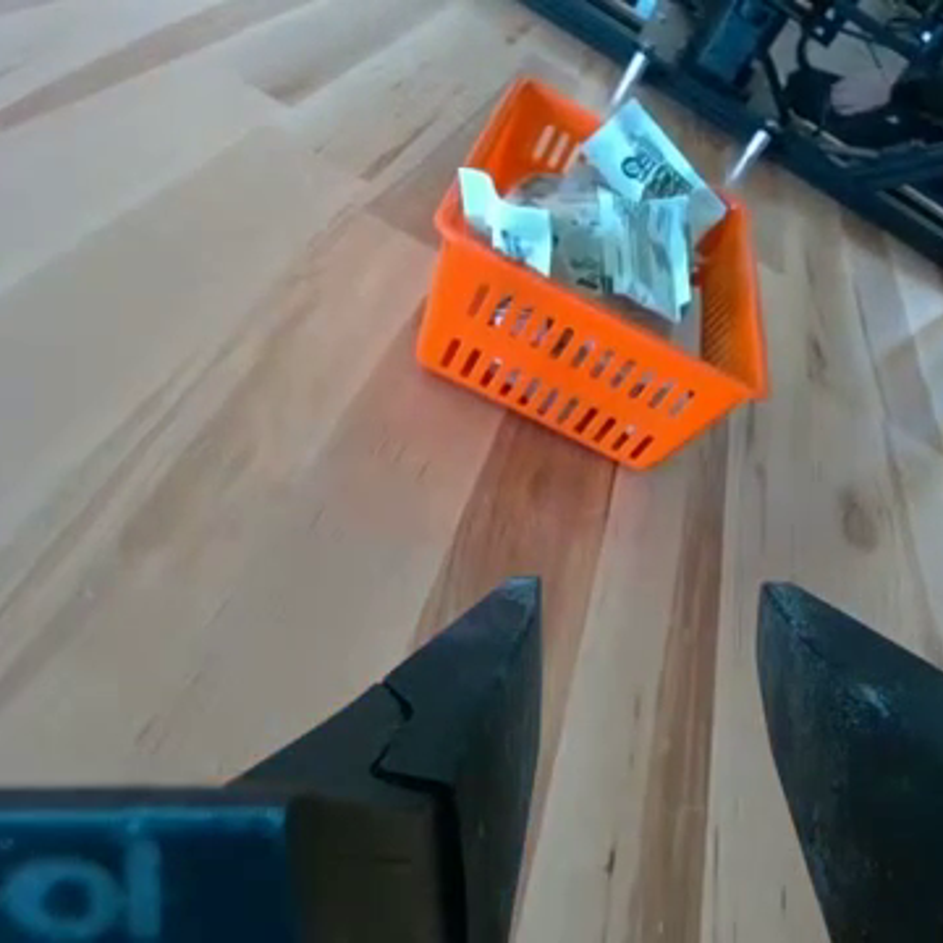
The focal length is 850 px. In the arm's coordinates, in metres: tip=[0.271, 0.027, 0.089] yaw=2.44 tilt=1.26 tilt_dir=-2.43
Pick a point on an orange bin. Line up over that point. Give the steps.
Orange bin: pixel (522, 341)
Going straight down, the gripper lands at: (406, 927)
Error right in the image: about -0.004 m
Error up in the image: about 0.156 m
Image right, in the arm's axes = (cos(yaw), sin(yaw)) = (cos(2.44), sin(2.44)) = (-0.764, 0.645)
Image up, in the arm's axes = (-sin(yaw), cos(yaw)) = (-0.645, -0.764)
Move = error right * image right + error up * image up = -0.004 * (-0.764, 0.645) + 0.156 * (-0.645, -0.764) = (-0.098, -0.122) m
New position = tip + move = (0.271, 0.027) + (-0.098, -0.122) = (0.173, -0.095) m
Length of the move = sqrt((-0.098)^2 + (-0.122)^2) = 0.156 m
Already lined up (within 0.02 m)? 0.156 >= 0.02, so no
